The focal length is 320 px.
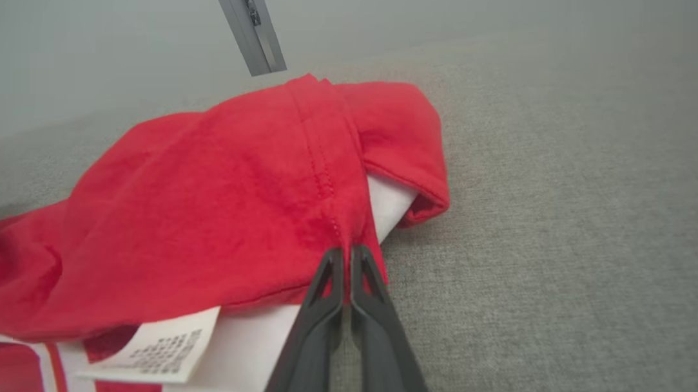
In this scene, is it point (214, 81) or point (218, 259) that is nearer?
point (218, 259)

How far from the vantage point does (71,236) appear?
12.8 centimetres

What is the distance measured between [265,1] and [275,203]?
0.55 meters

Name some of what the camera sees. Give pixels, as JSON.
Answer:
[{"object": "care label", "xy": [156, 353]}]

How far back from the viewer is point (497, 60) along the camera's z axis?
25.8 centimetres

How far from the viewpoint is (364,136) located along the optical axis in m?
0.13

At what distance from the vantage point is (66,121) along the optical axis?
1.193 feet

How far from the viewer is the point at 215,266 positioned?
0.359ft

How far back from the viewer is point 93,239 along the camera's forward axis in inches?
4.53

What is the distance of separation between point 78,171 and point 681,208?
0.38 m

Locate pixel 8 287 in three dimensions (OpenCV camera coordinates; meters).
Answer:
(-0.152, 0.040, 0.129)

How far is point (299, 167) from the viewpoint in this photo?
0.12 meters

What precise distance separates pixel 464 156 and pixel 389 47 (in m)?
0.47

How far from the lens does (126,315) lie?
0.10 m

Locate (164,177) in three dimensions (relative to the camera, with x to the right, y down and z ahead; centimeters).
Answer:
(-7.3, -0.7, 12.5)

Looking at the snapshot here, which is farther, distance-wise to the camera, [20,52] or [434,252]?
[20,52]

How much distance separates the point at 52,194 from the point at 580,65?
40.0 cm
